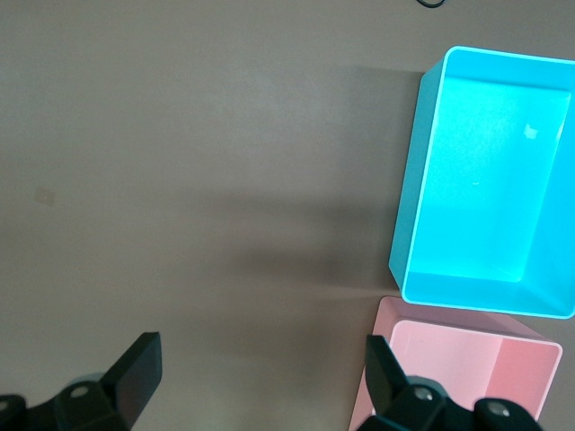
camera depth of the surface at 435,146: 51.7 centimeters
viewer distance to the surface at 144,189: 53.0 centimeters
the surface at 281,338 camera depth: 57.9 centimeters
larger camera distance the surface at 263,179 or the surface at 370,356: the surface at 263,179
camera depth of the surface at 56,115: 50.9 centimeters
camera-to-surface at 522,76 distance: 46.3 centimeters
point-to-point distance the surface at 435,146–the surface at 370,356: 45.1 centimeters
